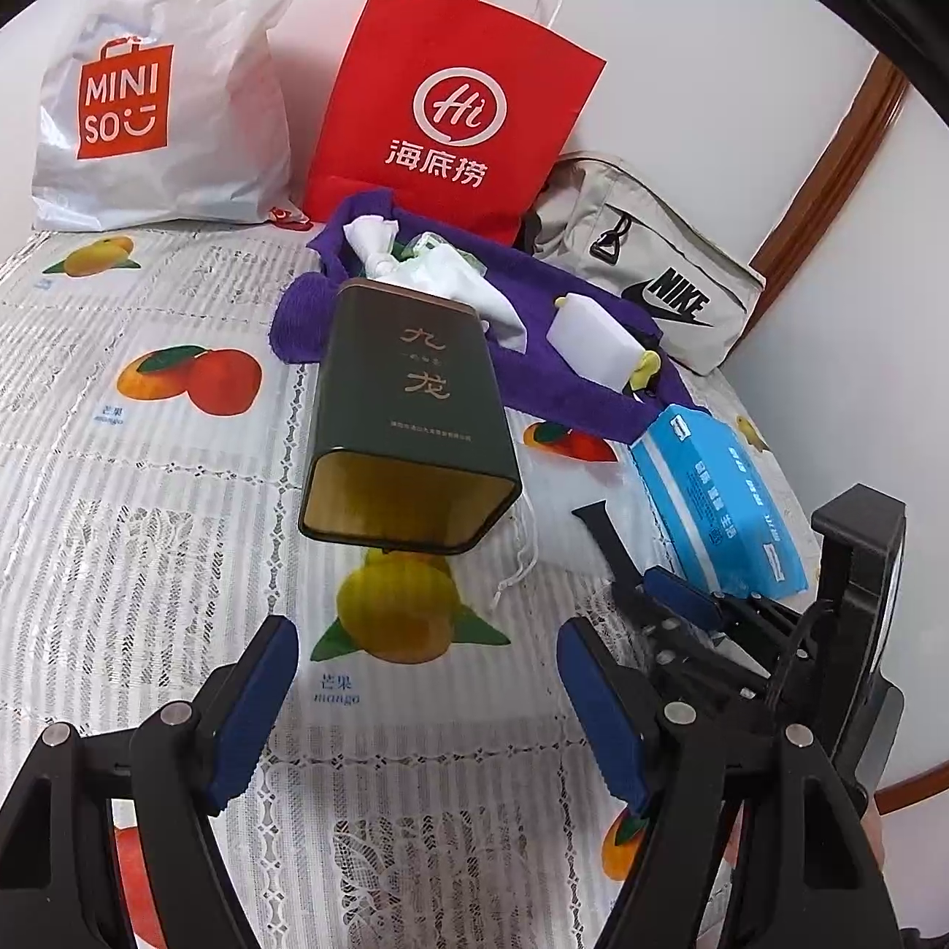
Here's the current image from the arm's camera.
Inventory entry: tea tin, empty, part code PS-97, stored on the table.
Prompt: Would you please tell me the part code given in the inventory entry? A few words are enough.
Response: PS-97

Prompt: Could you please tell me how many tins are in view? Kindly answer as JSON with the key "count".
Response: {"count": 1}

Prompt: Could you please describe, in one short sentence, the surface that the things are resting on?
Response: They are on a surface covered with a white lace-patterned cloth printed with mangoes.

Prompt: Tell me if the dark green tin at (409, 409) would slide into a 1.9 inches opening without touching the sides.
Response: No

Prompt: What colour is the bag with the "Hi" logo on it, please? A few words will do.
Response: Bright red

